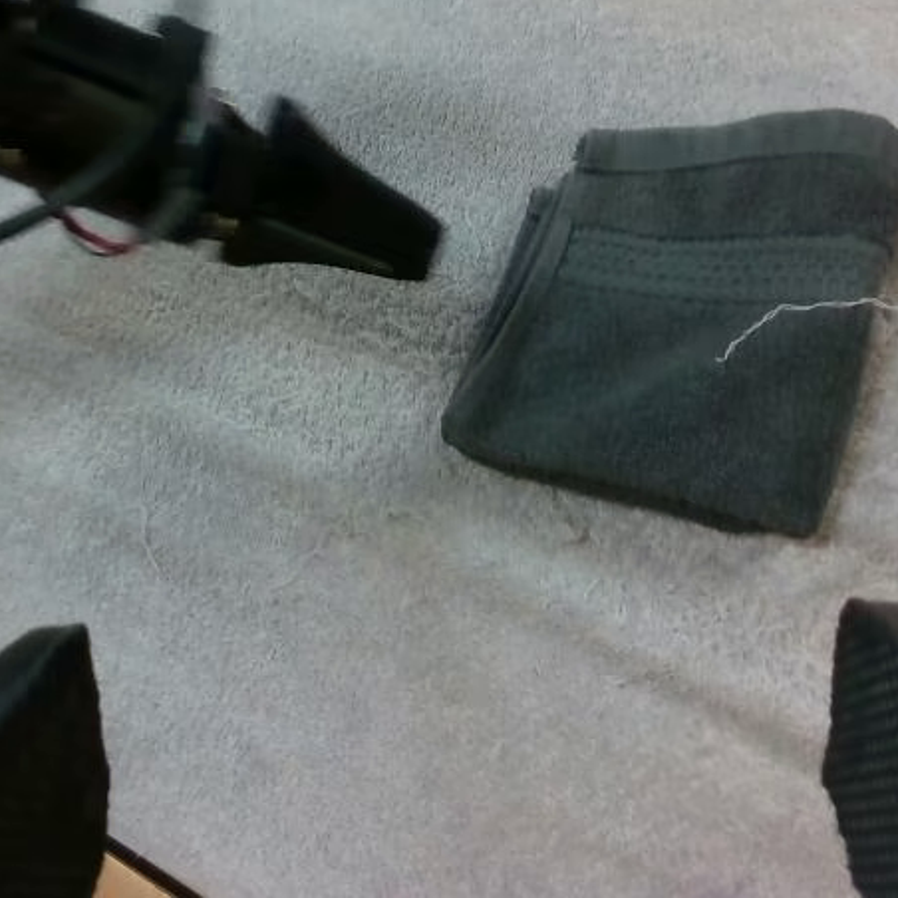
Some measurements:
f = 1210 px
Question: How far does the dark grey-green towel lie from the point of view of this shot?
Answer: around 48.3 centimetres

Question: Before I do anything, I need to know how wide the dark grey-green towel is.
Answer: around 14.3 centimetres

